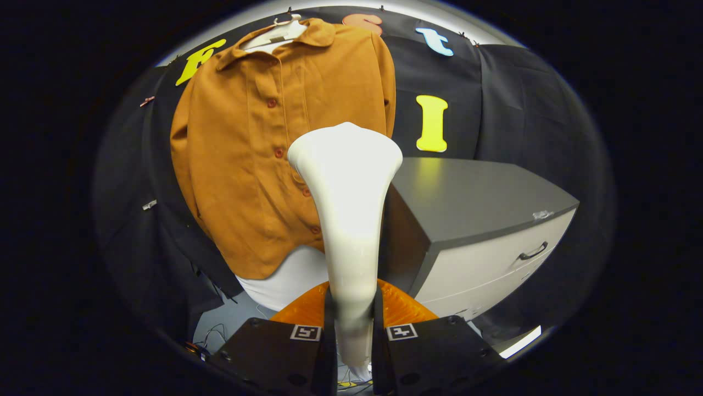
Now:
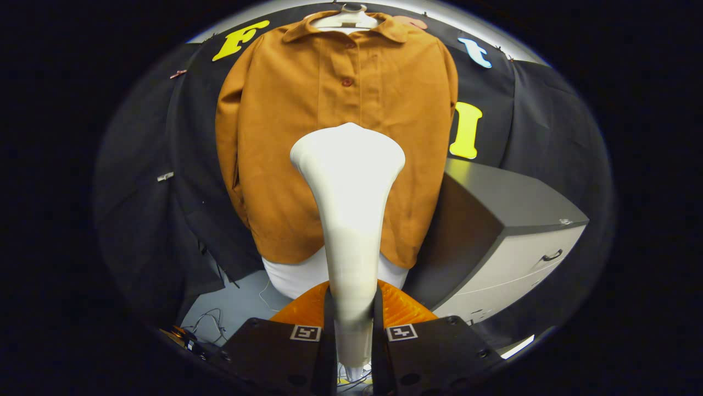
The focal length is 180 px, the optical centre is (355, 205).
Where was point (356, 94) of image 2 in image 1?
[281, 114]
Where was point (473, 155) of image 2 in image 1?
[443, 147]
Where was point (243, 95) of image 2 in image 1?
[188, 131]
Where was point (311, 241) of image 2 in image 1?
[271, 258]
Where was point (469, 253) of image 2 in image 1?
[410, 267]
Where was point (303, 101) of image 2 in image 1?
[237, 129]
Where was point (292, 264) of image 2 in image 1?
[261, 279]
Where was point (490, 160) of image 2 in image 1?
[463, 150]
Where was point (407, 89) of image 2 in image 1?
[333, 96]
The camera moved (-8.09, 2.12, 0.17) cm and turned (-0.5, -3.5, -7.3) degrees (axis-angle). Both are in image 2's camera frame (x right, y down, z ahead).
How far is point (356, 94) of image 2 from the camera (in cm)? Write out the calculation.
Same point in image 1: (281, 114)
Lens distortion: too large to triangulate
Depth ≈ 23.2 cm
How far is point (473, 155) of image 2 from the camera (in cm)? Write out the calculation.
Same point in image 1: (443, 147)
Lens distortion: too large to triangulate
Depth ≈ 72.2 cm
